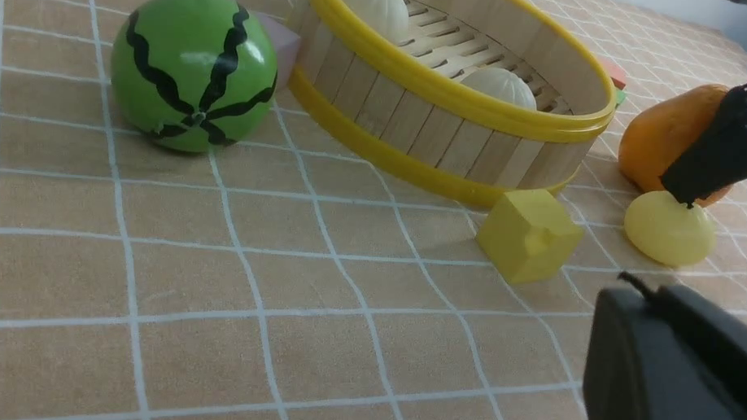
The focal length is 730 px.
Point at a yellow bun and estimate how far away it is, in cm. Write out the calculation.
Position in the image: (668, 231)
Edges: (656, 261), (681, 203)
Size in pixels = sqrt((681 - 656)^2 + (261 - 203)^2) = 63 px
Physical size ≈ 3.9 cm
Depth = focal length * physical size / size in pixels = 730 * 3.9 / 63 = 45.2 cm
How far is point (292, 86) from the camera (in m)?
0.446
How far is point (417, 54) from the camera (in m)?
0.512
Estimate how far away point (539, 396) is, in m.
0.322
